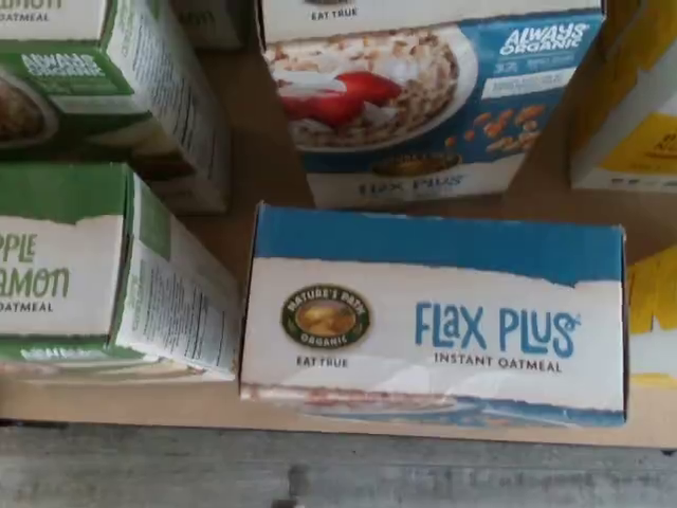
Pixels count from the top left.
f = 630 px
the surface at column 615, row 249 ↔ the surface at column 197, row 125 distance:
0.233m
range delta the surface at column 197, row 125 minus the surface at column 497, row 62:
0.097m
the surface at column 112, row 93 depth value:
0.268m
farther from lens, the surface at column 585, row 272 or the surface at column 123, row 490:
The surface at column 123, row 490
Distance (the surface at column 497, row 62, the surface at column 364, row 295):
0.116m
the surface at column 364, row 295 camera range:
0.208m
